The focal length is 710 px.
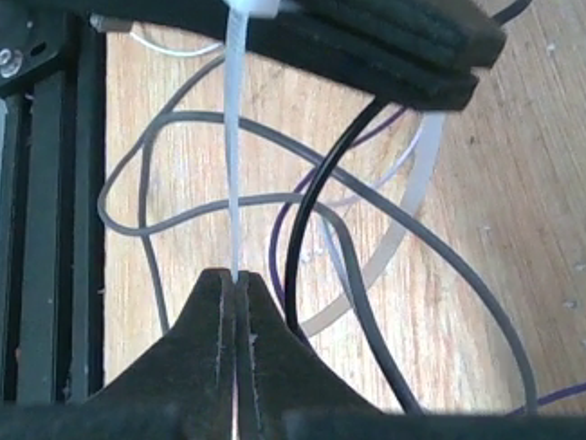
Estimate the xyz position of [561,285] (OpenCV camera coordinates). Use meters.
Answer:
(0.075, 0.018, 0.202)

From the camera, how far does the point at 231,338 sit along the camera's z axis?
0.338 feet

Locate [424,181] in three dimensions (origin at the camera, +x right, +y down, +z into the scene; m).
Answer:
(0.042, -0.012, 0.228)

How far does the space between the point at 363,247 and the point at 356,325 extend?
1.03 inches

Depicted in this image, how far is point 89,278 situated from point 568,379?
7.30 inches

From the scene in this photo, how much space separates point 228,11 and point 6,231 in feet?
0.84

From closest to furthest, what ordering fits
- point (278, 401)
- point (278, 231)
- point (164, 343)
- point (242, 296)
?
1. point (278, 401)
2. point (164, 343)
3. point (242, 296)
4. point (278, 231)

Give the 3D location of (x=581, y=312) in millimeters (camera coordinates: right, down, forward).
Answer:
(78, 25, 197)

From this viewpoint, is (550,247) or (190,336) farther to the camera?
(550,247)

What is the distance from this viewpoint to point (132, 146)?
0.31 meters

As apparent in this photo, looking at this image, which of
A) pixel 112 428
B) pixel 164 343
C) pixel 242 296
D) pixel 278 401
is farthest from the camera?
pixel 242 296

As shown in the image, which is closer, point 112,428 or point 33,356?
point 112,428

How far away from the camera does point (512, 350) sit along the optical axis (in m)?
0.20

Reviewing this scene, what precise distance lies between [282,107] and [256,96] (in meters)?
0.01

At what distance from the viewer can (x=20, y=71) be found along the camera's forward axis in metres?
0.35

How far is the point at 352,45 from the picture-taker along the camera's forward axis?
0.10 meters

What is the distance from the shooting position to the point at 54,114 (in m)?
0.34

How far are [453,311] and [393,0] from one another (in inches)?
5.24

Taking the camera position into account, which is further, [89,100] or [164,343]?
[89,100]

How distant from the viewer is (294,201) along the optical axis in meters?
0.26

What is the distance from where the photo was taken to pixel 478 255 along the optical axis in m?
0.22

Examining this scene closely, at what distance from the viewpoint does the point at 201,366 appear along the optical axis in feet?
0.30
